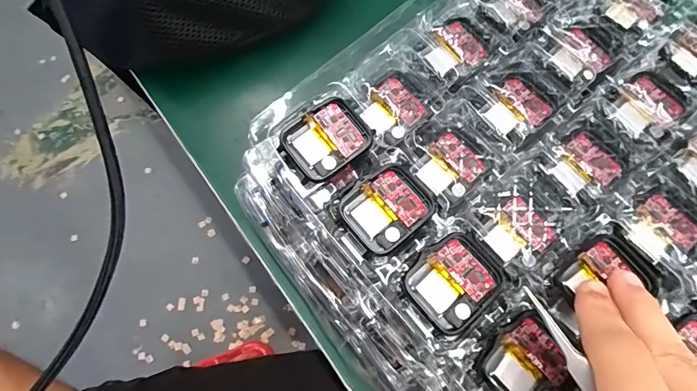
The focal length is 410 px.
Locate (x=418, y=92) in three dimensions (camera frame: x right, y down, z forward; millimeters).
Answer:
(40, -59, 237)

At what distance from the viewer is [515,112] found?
0.243m

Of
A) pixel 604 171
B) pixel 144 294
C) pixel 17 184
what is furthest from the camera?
pixel 17 184

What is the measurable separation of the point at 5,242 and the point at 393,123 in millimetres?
1178

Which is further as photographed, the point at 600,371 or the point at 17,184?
the point at 17,184

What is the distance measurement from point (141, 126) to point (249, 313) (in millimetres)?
570

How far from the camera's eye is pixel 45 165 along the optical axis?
106.8cm

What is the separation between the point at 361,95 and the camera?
24.0 centimetres

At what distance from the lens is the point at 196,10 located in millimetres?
296

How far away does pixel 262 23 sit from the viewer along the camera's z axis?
325 mm

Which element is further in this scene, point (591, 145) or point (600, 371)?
point (591, 145)

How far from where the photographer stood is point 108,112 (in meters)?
1.104

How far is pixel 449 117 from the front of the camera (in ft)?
0.772

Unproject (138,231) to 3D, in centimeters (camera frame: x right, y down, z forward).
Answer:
(-50.5, 8.7, 99.4)

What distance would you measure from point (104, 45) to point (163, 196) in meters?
0.767

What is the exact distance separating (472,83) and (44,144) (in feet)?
3.980

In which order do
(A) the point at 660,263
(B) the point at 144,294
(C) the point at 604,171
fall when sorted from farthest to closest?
(B) the point at 144,294 > (C) the point at 604,171 > (A) the point at 660,263

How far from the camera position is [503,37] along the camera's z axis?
24.7 cm

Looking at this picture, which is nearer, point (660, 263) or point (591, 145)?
point (660, 263)

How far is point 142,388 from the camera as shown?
16.02 inches

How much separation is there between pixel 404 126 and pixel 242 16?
0.166 meters

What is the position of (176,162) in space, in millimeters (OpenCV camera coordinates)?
(-443, -86, 1066)

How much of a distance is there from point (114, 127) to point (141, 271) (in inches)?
15.58
